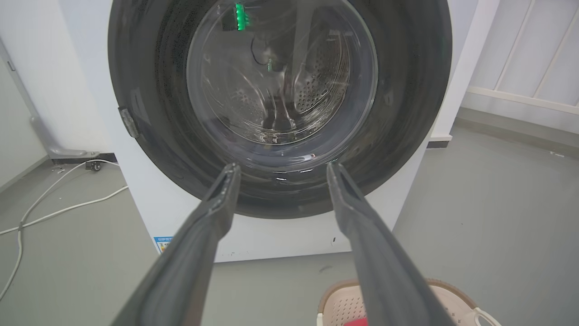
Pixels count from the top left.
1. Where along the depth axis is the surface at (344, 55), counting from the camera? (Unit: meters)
0.375 meters
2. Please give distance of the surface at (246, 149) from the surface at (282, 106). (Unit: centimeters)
11.2 centimeters
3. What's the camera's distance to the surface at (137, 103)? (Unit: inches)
13.0 inches
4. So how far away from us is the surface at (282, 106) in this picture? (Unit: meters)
0.436 meters
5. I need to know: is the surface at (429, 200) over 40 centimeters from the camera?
yes
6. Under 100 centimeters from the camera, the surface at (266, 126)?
yes
